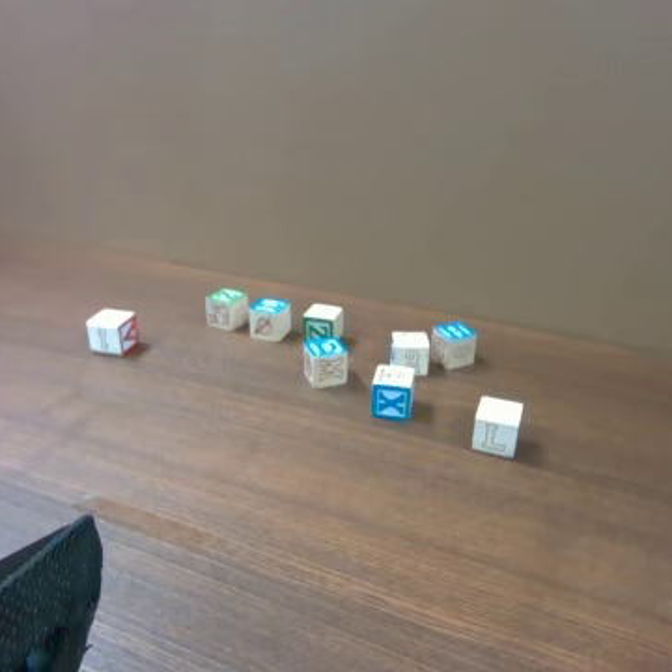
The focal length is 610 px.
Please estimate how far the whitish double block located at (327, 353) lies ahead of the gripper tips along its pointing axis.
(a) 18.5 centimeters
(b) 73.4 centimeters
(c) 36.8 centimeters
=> c
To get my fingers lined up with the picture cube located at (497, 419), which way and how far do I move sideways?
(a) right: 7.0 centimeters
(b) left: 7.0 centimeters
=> a
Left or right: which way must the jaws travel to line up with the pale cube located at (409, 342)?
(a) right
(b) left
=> a
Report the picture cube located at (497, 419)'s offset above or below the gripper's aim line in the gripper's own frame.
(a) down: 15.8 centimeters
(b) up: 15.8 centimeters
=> a
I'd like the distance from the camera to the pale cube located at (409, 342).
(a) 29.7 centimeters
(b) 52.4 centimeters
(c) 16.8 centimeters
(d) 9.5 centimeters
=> b
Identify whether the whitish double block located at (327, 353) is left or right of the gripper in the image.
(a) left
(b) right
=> a
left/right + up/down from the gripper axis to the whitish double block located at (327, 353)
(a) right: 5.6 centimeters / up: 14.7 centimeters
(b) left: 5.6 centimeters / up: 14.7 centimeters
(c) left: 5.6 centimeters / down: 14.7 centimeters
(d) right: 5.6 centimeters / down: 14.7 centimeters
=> c
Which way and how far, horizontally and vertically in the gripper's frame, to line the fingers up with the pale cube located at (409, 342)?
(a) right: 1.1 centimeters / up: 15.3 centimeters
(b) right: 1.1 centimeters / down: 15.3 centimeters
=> b
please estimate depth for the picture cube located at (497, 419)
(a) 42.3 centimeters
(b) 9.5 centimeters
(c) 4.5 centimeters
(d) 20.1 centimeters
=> a
